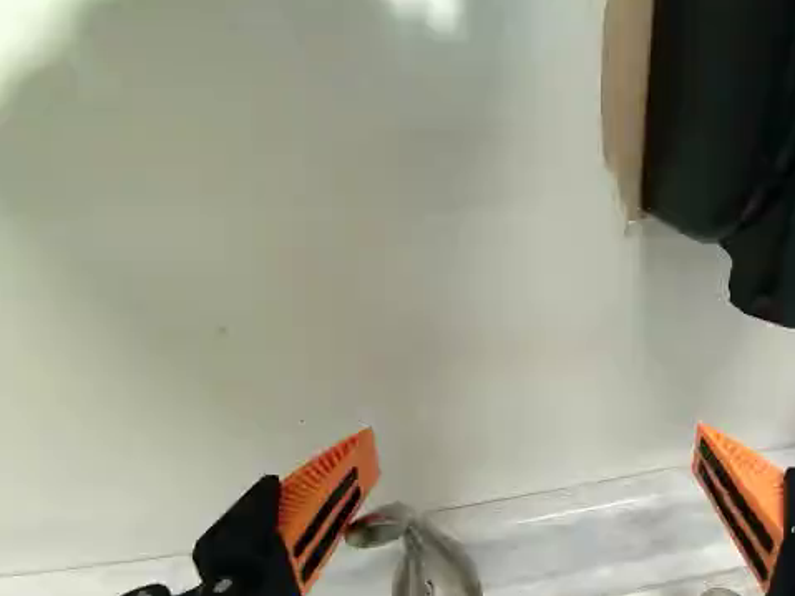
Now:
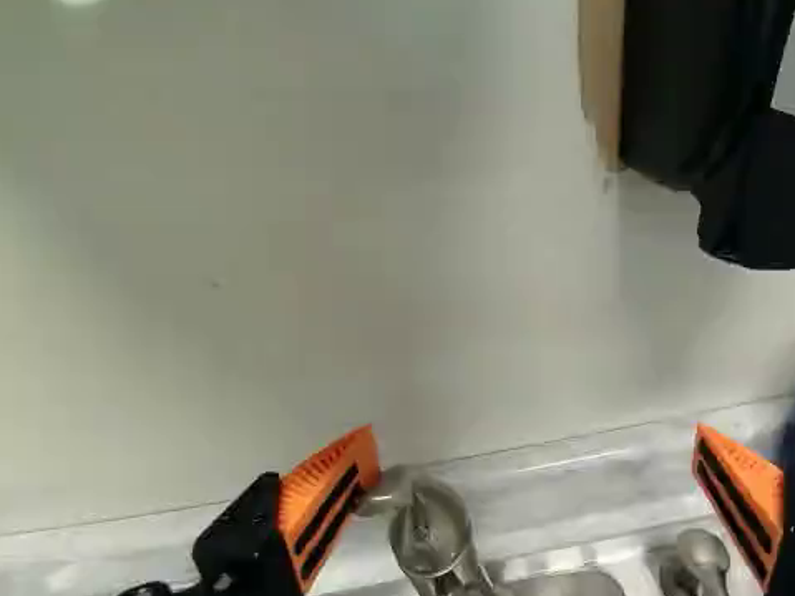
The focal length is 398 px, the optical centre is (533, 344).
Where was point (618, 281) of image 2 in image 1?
[637, 326]
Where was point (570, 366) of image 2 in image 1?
[585, 411]
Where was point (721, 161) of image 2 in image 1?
[756, 218]
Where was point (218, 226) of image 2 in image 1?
[229, 272]
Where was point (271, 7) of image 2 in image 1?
[292, 58]
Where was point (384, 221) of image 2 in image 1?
[398, 267]
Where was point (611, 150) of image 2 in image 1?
[633, 200]
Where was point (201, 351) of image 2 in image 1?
[205, 395]
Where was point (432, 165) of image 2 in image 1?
[450, 212]
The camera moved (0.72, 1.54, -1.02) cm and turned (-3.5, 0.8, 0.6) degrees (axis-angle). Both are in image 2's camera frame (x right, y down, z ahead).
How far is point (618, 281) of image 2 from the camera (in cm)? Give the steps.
Same point in image 1: (637, 326)
Lens distortion: small
Corrected for the turn = (637, 326) rotated by (3.5, -0.8, -0.6) degrees = (631, 301)
Parallax in y = 301 - 281 = 20 px
Pixels from centre = 301 - 344 = -43 px
Depth = (focal length * move down - pixels from centre * move ahead) / parallax = (398 * 1.54 - (-43) * (-1.02)) / 20 = (612.92 - 43.86) / 20 = 569.06 / 20 = 28.5 cm
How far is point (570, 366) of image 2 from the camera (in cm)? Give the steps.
Same point in image 1: (585, 411)
Lens distortion: small
Corrected for the turn = (585, 411) rotated by (3.5, -0.8, -0.6) degrees = (580, 386)
Parallax in y = 386 - 366 = 20 px
Pixels from centre = 386 - 344 = 42 px
Depth = (focal length * move down - pixels from centre * move ahead) / parallax = (398 * 1.54 - 42 * (-1.02)) / 20 = (612.92 - (-42.84)) / 20 = 655.76 / 20 = 32.8 cm
